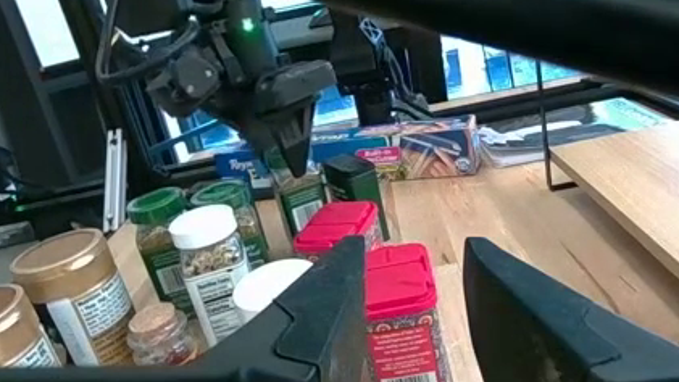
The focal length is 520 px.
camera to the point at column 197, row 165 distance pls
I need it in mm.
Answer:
825
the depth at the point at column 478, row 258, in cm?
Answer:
9.3
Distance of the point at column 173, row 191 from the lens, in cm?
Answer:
44.1
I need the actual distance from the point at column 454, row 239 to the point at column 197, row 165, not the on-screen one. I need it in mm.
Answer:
484
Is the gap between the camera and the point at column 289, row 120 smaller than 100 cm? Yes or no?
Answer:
yes
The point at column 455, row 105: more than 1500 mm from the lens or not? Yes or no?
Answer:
no
